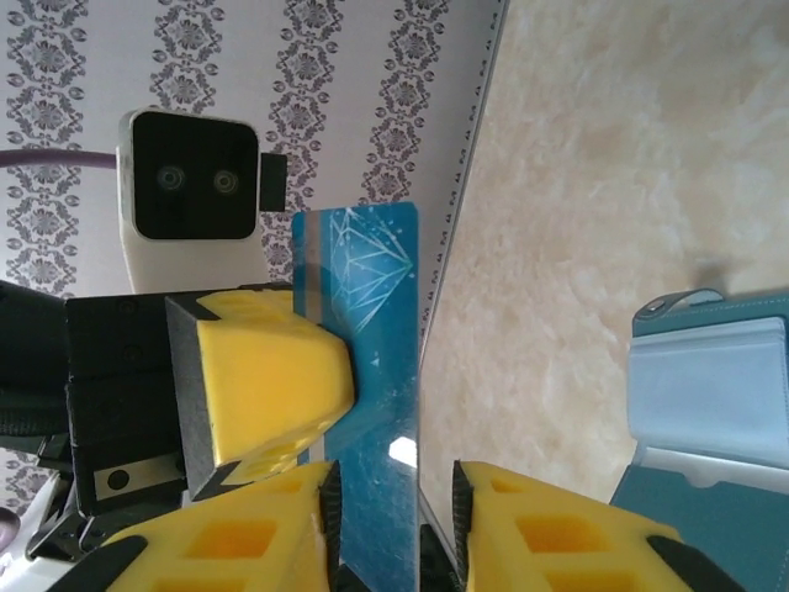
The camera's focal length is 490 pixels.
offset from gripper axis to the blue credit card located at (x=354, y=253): 0.9 centimeters to the left, 3.8 centimeters up
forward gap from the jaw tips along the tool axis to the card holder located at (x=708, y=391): 14.8 centimeters
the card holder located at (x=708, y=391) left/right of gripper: right
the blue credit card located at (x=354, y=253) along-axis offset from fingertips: 2.6 centimeters
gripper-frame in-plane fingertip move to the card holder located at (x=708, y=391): 17.3 centimeters to the right, 8.8 centimeters down
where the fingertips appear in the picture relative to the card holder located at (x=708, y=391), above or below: below
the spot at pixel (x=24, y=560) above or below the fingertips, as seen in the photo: below
